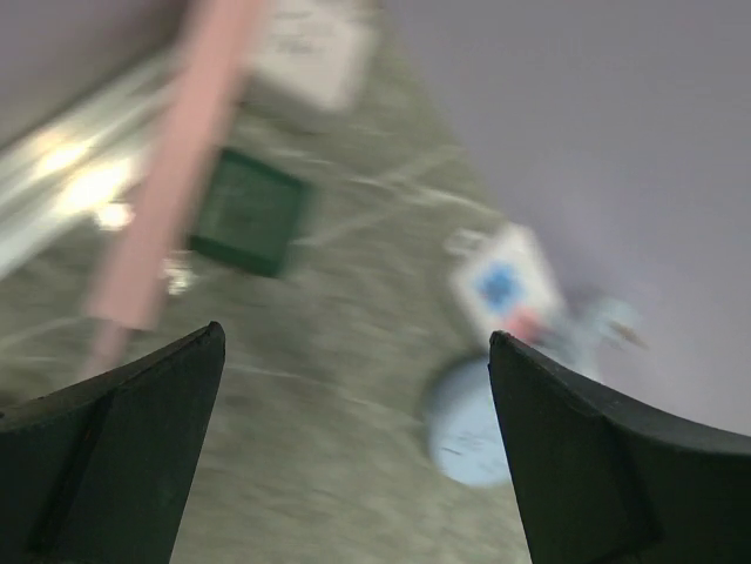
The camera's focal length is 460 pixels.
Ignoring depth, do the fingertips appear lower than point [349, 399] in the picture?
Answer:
No
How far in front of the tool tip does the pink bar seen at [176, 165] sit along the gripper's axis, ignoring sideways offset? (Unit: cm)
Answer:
About 10.9 cm
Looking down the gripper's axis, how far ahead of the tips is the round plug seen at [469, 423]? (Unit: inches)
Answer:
About 2.4 in
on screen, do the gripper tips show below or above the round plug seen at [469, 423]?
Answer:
Above
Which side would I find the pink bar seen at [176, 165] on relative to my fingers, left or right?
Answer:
Left
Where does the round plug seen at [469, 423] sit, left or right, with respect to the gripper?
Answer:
Right
